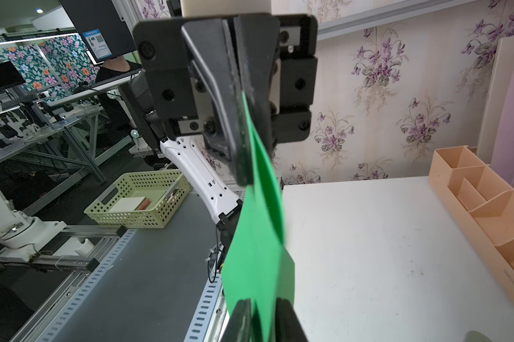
Input: Is the pale perforated basket at (157, 180) supposed to come closer to the camera or go farther from the camera to get to the peach file organiser at (488, 222)?
a. farther
b. closer
Output: b. closer
Input: To get the peach file organiser at (488, 222) over to the pale perforated basket at (157, 180), would it have to go right or left in the image?
a. left
b. right
Output: a. left
Input: Is the pale perforated basket at (157, 180) less wide than 40 cm?
a. No
b. Yes
Output: b. Yes
